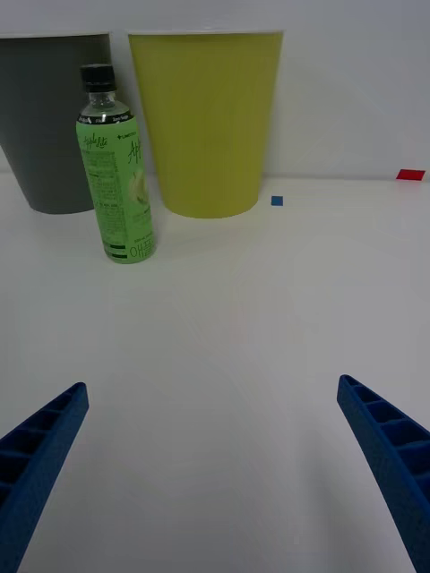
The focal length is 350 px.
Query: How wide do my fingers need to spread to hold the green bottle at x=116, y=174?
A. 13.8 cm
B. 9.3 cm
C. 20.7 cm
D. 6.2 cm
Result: D.
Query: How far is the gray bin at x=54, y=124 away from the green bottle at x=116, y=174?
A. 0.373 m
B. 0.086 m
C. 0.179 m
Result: C.
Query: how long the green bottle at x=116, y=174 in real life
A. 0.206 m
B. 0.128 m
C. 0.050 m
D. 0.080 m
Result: A.
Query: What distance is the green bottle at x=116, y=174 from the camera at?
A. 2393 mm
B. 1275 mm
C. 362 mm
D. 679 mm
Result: C.
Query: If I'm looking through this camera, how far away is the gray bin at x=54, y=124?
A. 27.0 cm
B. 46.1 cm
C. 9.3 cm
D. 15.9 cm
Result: B.
